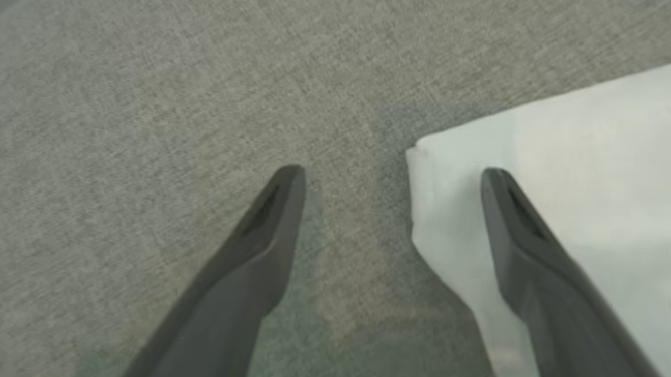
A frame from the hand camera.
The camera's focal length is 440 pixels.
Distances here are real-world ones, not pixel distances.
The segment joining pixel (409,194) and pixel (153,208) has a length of 7 cm.
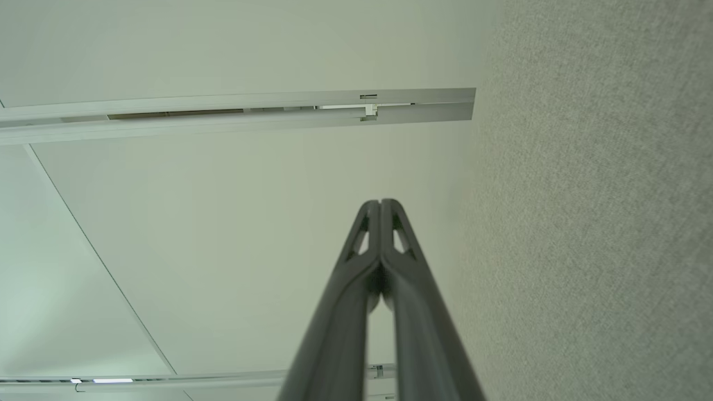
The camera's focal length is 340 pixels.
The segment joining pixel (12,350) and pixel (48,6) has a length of 123 cm.
